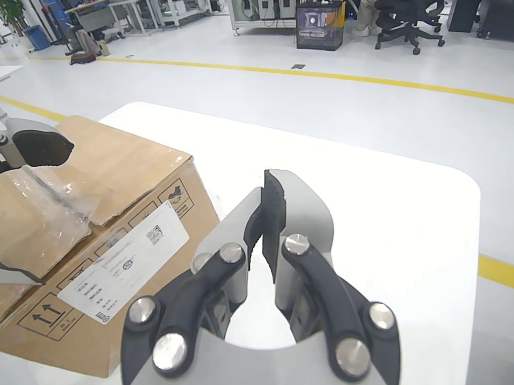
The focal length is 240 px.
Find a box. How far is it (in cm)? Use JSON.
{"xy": [135, 176], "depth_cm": 26.9}
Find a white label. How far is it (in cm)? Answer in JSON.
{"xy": [101, 289], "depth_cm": 24.3}
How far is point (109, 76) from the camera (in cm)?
288.9
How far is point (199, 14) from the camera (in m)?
4.382
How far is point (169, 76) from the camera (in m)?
2.633
